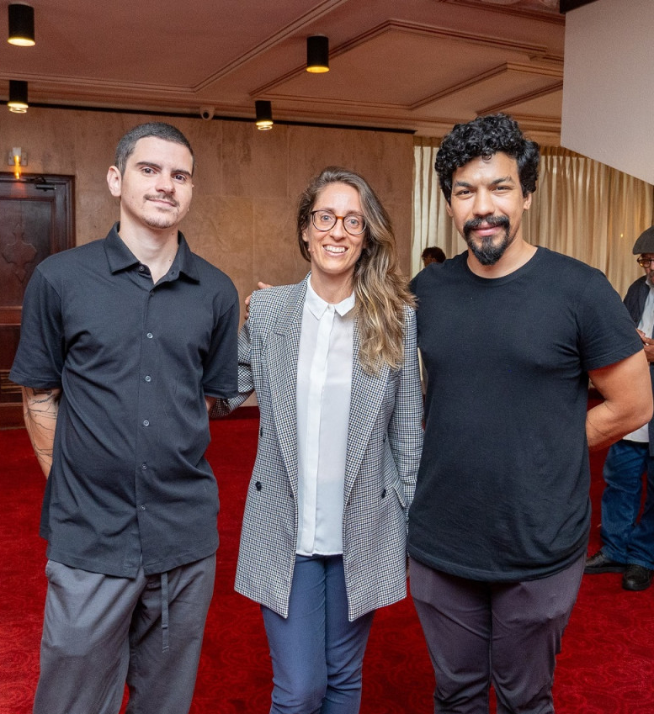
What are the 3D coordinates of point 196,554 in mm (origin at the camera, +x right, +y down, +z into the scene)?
(-339, 514, 2046)

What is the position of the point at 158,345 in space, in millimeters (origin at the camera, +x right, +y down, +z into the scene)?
(-424, -30, 1982)

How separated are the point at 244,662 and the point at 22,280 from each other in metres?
6.39

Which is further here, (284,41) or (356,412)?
(284,41)

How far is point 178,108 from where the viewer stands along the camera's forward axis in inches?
351

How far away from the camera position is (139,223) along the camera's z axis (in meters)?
2.04

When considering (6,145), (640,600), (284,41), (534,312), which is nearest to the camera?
(534,312)

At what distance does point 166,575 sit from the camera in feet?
6.59

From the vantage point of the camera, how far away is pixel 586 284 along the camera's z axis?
74.8 inches

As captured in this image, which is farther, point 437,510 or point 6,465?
point 6,465

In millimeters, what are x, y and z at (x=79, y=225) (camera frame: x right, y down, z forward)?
(-2749, -1459, 8727)

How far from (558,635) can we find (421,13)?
4968mm

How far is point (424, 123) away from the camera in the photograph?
32.5 ft

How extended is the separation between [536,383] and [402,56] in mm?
5714

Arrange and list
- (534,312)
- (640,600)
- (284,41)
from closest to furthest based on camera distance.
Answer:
1. (534,312)
2. (640,600)
3. (284,41)

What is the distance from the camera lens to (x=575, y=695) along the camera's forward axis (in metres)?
3.07

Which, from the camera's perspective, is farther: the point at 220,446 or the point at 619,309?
the point at 220,446

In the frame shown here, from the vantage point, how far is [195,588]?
209 cm

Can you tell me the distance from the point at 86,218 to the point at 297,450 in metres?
7.29

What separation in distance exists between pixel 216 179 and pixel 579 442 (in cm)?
783

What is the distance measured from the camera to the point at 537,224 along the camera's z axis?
10965 millimetres

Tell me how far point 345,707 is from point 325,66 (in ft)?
16.5

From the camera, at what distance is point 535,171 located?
2.07m
